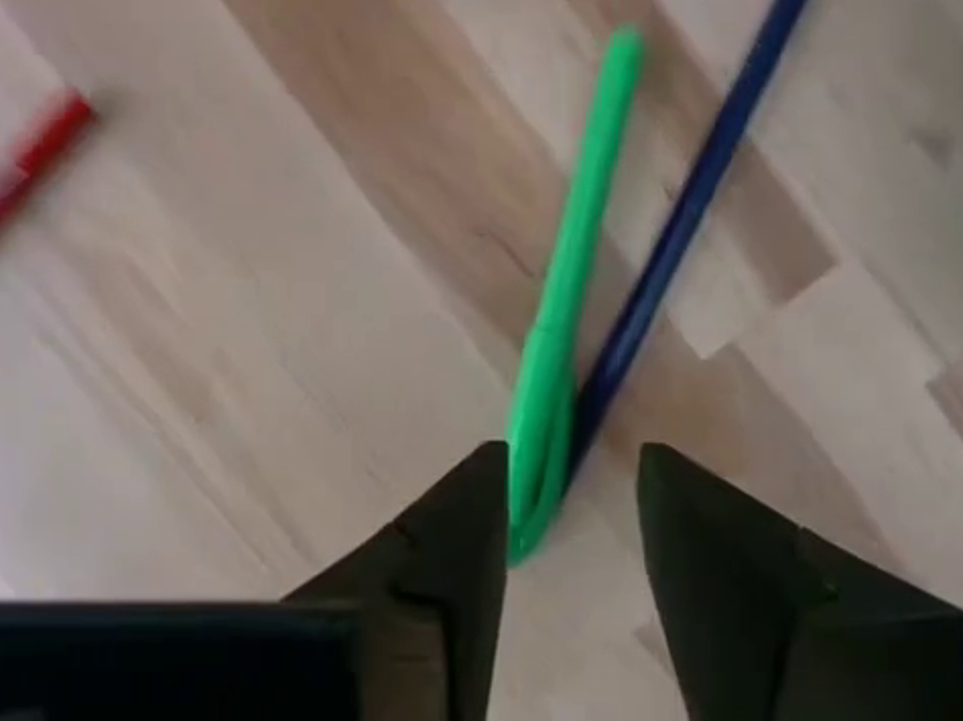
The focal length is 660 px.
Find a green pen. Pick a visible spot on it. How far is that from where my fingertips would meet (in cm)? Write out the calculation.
Where the fingertips would meet: at (586, 476), depth ~ 11.0 cm
Green pen: at (541, 425), depth ~ 16.3 cm
Forward = object depth - fingertip depth = 16.3 - 11.0 = 5.3 cm
Right of the fingertips ~ -0.6 cm
Down from the fingertips ~ -0.3 cm
Distance = sqrt(forward**2 + right**2 + down**2) = sqrt(5.3**2 + (-0.6)**2 + (-0.3)**2) = 5.3 cm
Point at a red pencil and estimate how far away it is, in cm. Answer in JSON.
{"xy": [39, 151], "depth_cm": 16.2}
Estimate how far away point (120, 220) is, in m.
0.165
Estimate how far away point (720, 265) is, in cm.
16.8
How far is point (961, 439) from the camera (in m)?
0.171
